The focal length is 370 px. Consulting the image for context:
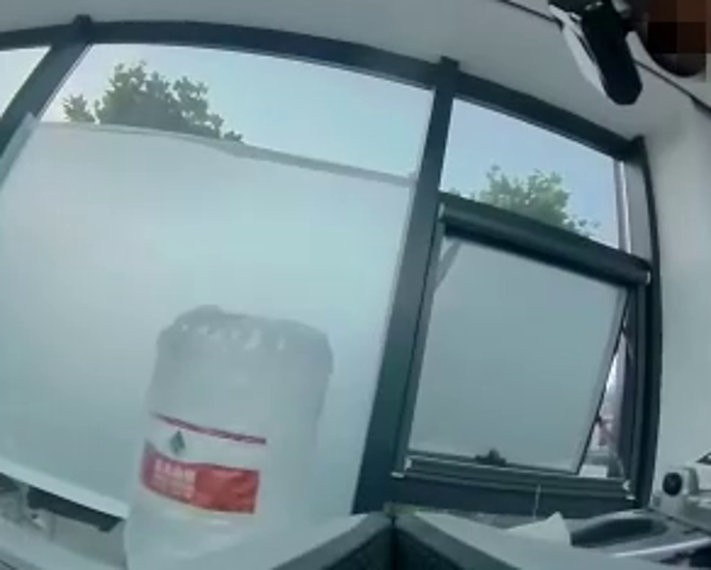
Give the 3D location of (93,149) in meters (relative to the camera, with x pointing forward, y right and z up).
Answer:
(1.233, -0.984, 0.528)

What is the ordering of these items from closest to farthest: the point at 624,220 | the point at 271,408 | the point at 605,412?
1. the point at 271,408
2. the point at 605,412
3. the point at 624,220

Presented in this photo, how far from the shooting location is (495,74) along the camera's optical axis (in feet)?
4.526

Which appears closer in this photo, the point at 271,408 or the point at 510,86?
the point at 271,408

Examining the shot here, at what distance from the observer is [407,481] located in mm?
877

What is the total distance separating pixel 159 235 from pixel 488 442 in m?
1.282

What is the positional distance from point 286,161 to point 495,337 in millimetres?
919

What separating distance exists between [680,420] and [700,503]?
107.9 cm

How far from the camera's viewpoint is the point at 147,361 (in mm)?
1009

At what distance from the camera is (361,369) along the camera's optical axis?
3.372 feet

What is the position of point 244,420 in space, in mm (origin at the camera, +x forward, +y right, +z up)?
(433, -141, -166)

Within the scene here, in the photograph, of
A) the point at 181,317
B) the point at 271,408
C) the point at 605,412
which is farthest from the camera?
the point at 605,412

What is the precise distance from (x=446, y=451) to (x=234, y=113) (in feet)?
4.660

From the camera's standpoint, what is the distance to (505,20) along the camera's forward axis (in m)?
1.179

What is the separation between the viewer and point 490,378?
1.139 m

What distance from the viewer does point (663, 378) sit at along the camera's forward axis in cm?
97.5

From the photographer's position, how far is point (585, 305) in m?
1.197

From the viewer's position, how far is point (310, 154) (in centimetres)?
125.7

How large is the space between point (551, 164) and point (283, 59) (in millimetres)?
1179

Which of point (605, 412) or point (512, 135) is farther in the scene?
point (512, 135)

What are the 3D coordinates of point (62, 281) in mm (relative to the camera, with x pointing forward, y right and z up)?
(1073, -975, 37)

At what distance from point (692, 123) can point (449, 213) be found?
3.734ft

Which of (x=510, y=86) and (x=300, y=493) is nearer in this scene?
(x=300, y=493)
